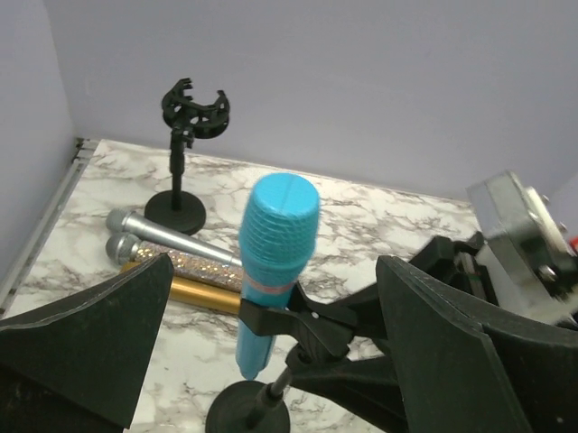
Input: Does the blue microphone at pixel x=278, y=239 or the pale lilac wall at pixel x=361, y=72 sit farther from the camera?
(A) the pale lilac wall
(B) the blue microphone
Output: (A) the pale lilac wall
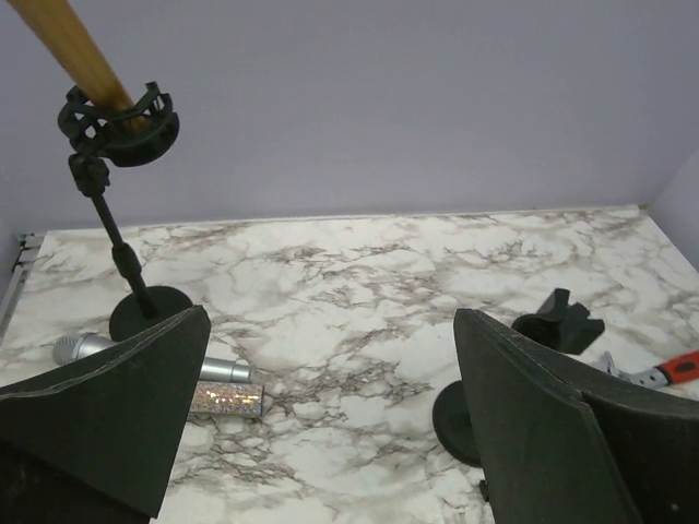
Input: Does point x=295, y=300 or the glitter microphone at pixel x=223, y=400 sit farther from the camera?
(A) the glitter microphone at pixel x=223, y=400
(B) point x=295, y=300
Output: (B) point x=295, y=300
